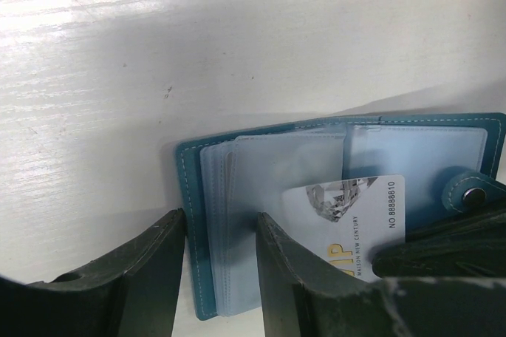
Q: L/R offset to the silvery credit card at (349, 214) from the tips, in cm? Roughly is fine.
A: 6 cm right
